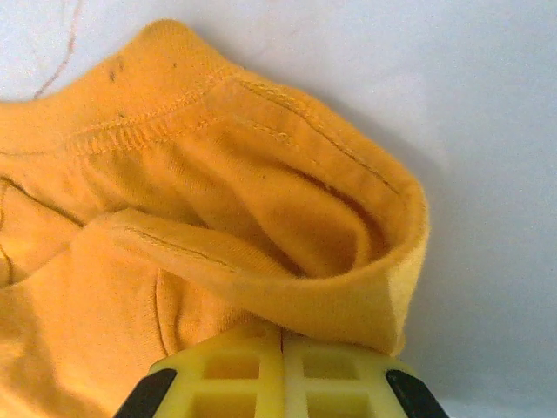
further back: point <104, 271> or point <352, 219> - Point <104, 271>.
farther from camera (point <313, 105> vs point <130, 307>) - Point <130, 307>.
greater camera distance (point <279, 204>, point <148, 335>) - Point <148, 335>.
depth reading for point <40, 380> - 15 centimetres.
